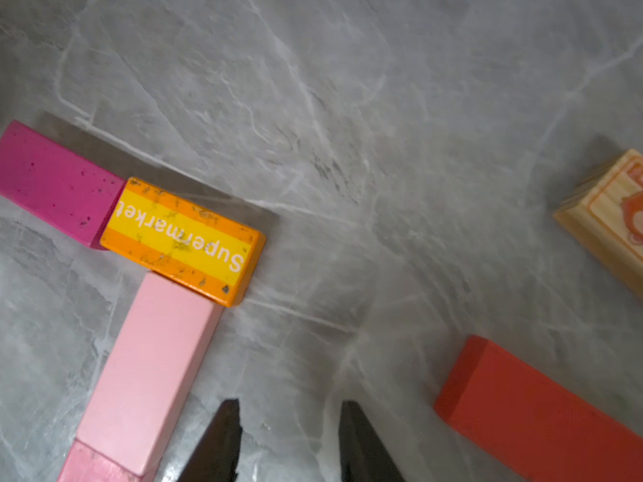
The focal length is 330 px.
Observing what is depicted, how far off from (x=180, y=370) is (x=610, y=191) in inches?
6.30

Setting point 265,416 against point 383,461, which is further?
point 265,416

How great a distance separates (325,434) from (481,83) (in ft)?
0.479

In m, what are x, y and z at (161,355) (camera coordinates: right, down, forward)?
(-0.058, 0.038, 0.113)

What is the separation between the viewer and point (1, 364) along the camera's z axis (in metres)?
0.126

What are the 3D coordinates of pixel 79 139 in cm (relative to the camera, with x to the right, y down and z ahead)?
(-11.2, -4.4, 13.9)

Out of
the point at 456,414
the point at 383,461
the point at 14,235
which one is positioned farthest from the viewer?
the point at 14,235

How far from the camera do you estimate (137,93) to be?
0.143 m

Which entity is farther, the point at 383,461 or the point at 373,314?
the point at 373,314

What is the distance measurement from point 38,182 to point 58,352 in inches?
2.60

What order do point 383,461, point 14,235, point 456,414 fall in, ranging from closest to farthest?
1. point 383,461
2. point 456,414
3. point 14,235

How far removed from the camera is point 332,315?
130 mm

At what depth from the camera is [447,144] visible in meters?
0.140

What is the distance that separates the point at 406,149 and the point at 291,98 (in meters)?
0.054

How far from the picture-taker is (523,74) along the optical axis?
14.4 cm

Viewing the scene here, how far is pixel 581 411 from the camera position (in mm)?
112

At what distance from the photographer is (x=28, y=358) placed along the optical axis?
12.6 centimetres

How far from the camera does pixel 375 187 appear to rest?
137mm

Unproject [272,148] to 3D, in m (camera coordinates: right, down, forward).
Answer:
(-0.022, -0.037, 0.139)

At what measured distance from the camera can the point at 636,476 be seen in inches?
4.34

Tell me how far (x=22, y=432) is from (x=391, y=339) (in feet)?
0.501

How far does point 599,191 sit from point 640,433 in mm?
79

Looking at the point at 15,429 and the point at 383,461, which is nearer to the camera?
the point at 383,461
